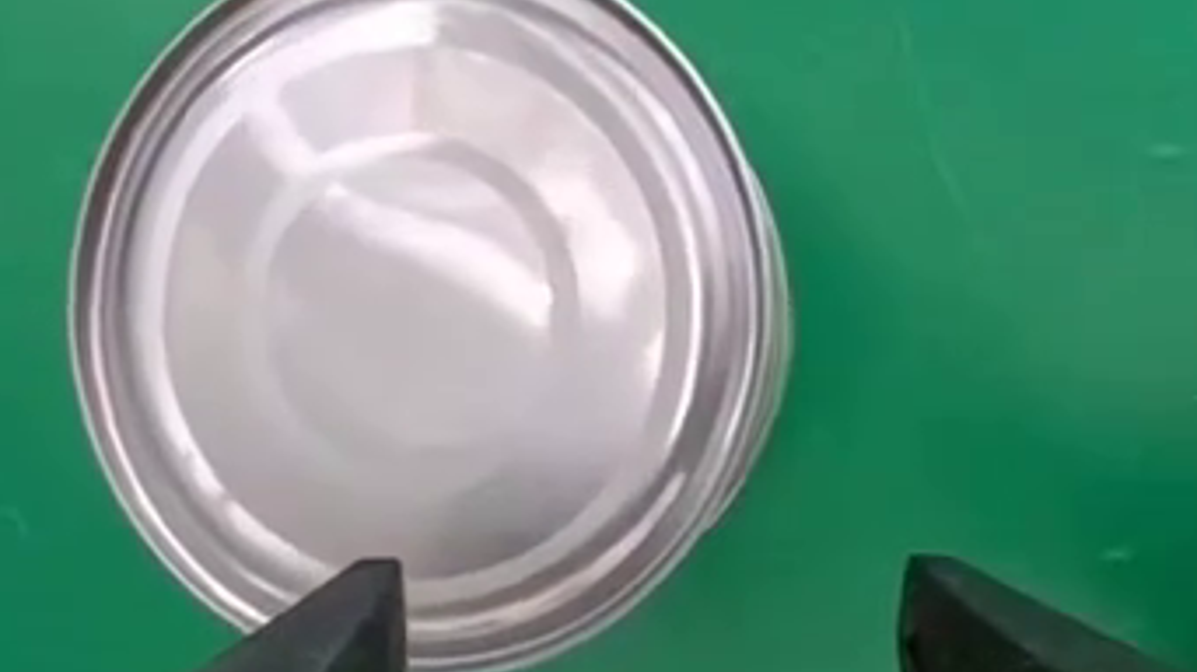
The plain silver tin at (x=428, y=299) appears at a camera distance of 12.7 cm.
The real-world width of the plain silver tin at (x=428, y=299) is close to 8.4 cm.
